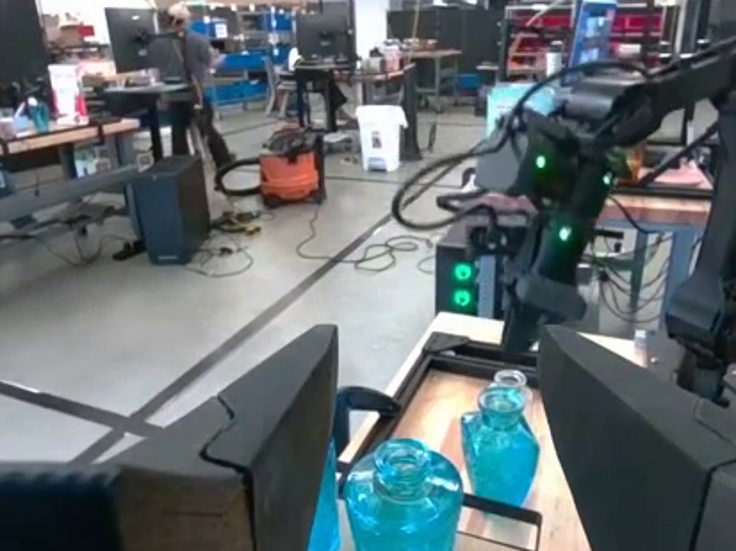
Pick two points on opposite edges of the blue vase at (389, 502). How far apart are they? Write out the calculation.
Physical span ~ 6.6 cm
Opposite edges: (346, 502), (460, 502)
Span in pixels = 460 - 346 = 114 px
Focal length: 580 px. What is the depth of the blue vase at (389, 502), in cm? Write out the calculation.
Depth = focal length * physical span / span in pixels = 580 * 6.6 / 114 = 33.6 cm
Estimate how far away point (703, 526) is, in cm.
6.0
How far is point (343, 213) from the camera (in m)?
4.55
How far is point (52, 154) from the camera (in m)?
3.51
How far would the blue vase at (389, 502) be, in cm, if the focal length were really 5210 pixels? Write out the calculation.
Depth = focal length * physical span / span in pixels = 5210 * 6.6 / 114 = 301.6 cm
